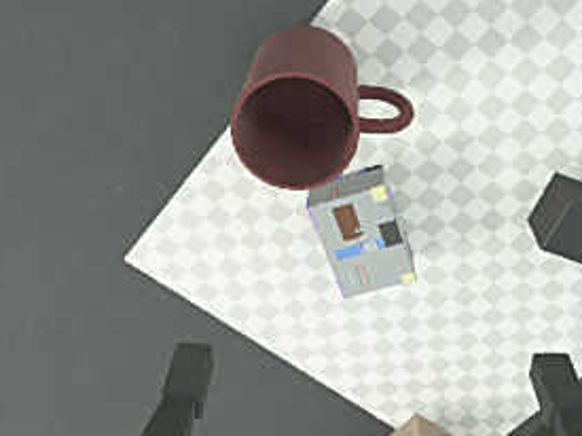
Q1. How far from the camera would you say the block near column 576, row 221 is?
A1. 497 millimetres.

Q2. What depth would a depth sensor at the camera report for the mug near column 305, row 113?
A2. 516 millimetres.

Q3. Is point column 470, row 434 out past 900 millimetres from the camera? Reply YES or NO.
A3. NO.

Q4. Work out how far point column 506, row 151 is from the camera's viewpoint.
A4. 523 millimetres.

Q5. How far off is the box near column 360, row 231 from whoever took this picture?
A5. 524 millimetres.

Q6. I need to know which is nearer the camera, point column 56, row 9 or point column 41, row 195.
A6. Point column 56, row 9.

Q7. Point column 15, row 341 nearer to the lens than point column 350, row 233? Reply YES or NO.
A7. NO.

